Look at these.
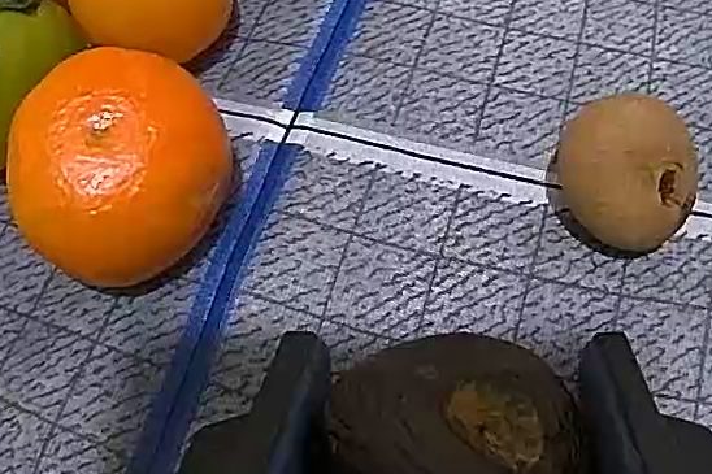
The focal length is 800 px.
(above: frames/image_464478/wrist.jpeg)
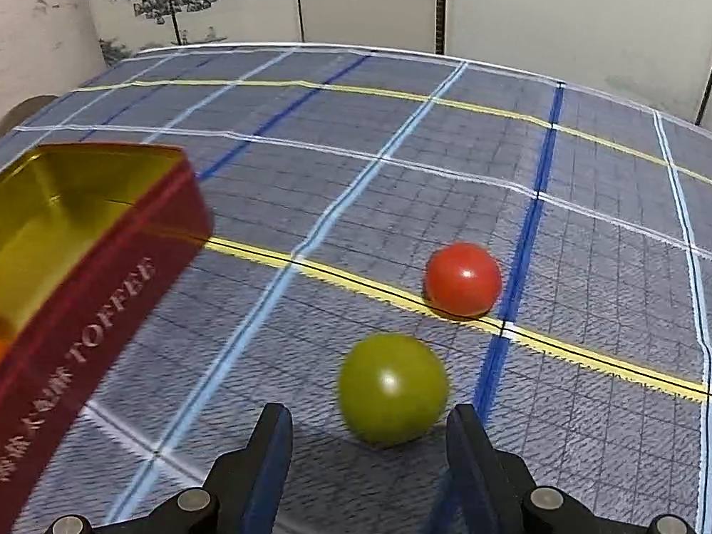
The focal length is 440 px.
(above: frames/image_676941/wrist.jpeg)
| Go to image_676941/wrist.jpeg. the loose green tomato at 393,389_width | 1.4 inches |
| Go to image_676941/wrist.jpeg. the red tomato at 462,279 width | 1.3 inches |
